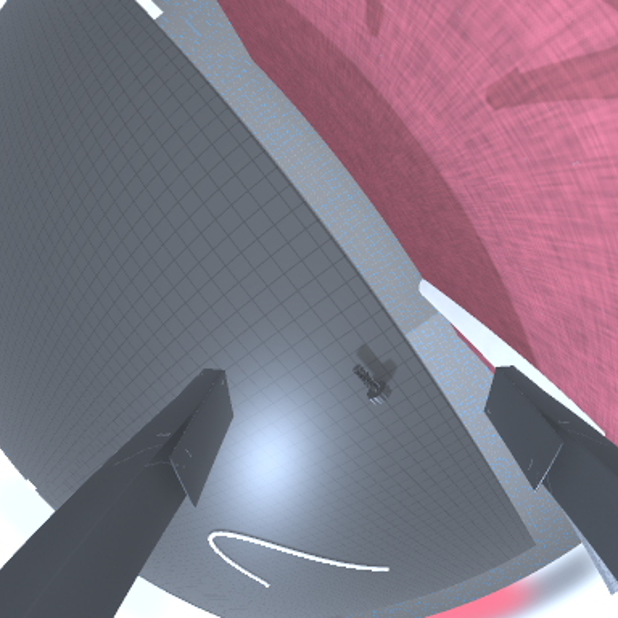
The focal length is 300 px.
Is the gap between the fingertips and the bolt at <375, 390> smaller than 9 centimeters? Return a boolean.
false
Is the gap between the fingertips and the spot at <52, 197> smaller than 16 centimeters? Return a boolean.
false
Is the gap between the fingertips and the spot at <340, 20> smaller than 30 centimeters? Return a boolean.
false
